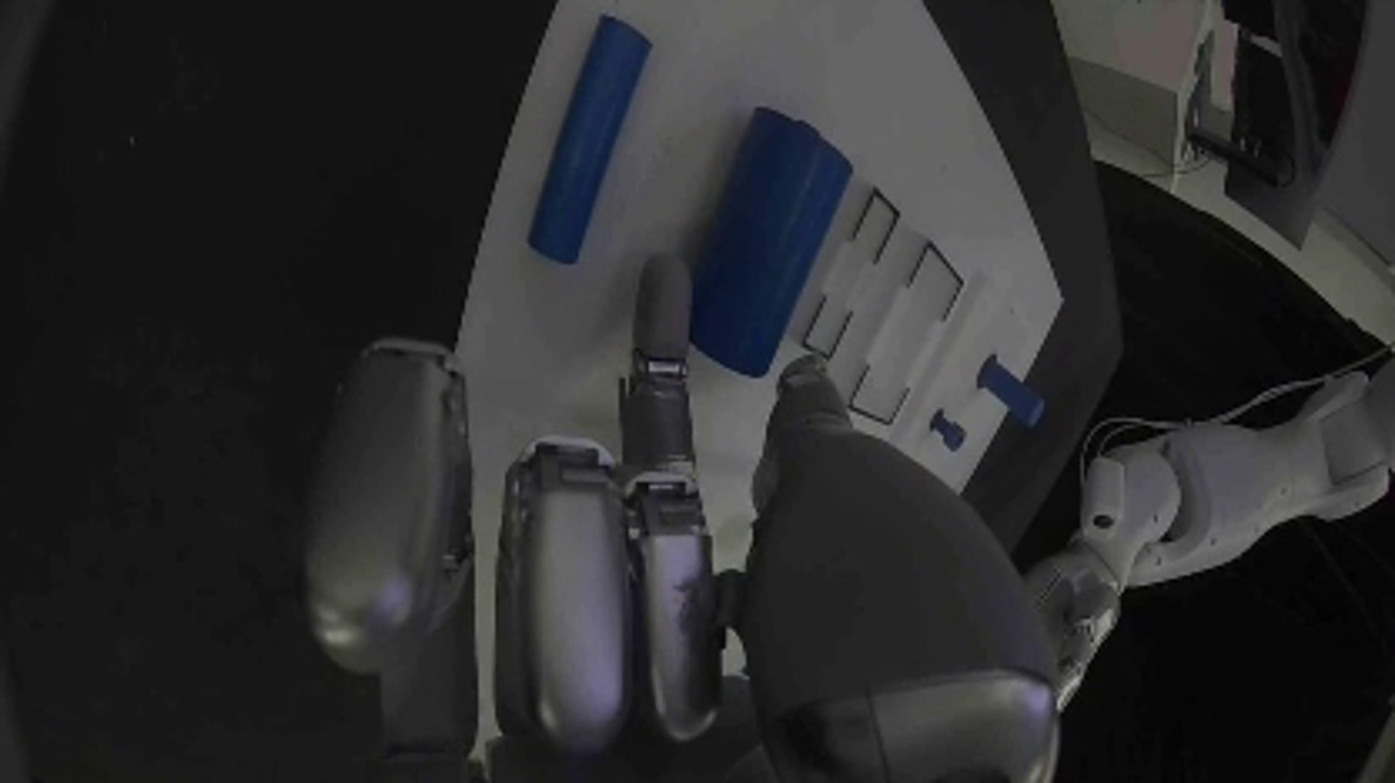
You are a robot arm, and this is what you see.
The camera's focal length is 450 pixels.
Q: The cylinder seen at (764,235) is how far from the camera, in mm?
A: 120
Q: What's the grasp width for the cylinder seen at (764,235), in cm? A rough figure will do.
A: 3
